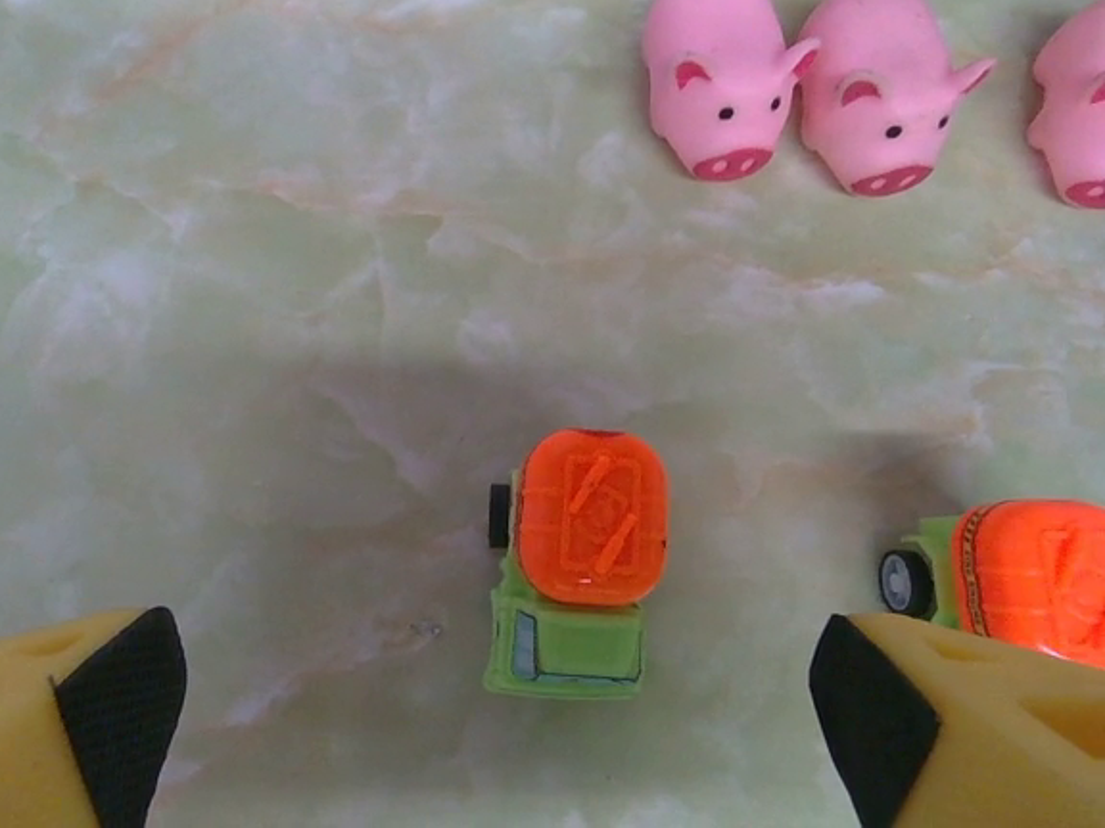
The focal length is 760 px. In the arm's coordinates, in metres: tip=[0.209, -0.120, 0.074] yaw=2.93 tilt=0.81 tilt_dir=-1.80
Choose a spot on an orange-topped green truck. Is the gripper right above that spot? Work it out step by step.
Orange-topped green truck: pixel (578, 520)
Where the gripper would land: (495, 602)
Error right in the image ~ 0.014 m
Error up in the image ~ 0.013 m
Image right, in the arm's axes = (cos(yaw), sin(yaw)) = (cos(2.93), sin(2.93)) = (-0.978, 0.210)
Image up, in the arm's axes = (-sin(yaw), cos(yaw)) = (-0.210, -0.978)
Move = error right * image right + error up * image up = 0.014 * (-0.978, 0.210) + 0.013 * (-0.210, -0.978) = (-0.016, -0.010) m
Goal = tip + move = (0.209, -0.120) + (-0.016, -0.010) = (0.193, -0.130) m
Length of the move = sqrt((-0.016)**2 + (-0.010)**2) = 0.019 m
Lined up (within 0.02 m)? 0.019 < 0.02, so yes
